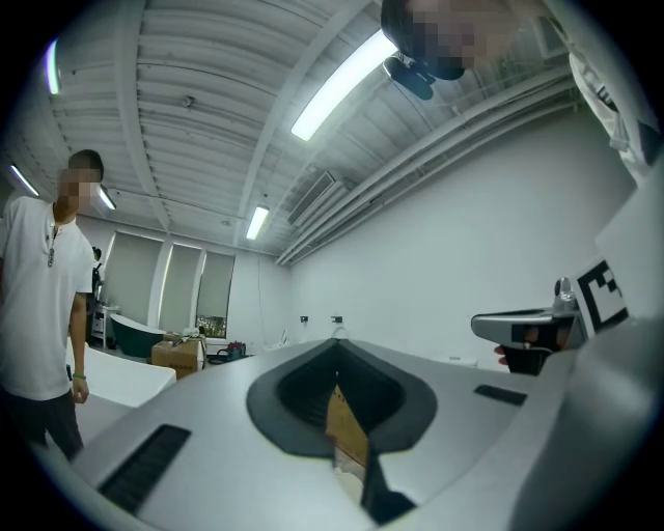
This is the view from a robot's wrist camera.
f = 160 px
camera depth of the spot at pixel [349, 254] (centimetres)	241.5
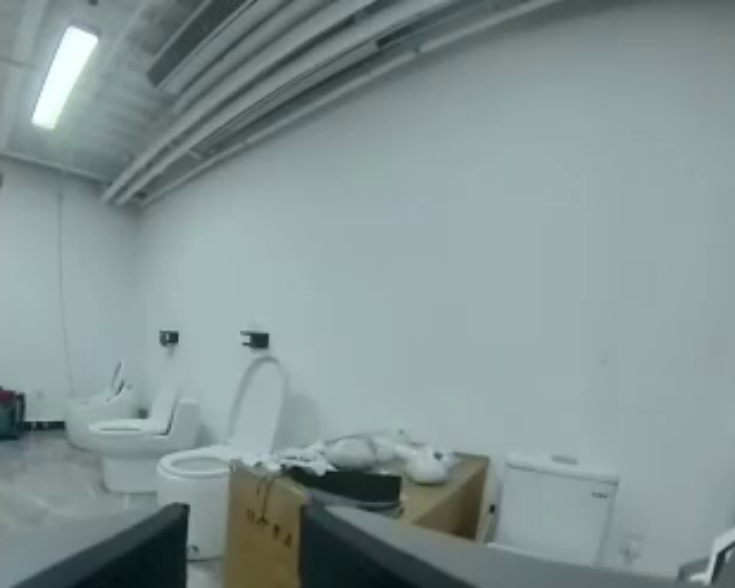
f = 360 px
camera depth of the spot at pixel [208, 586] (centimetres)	105.4
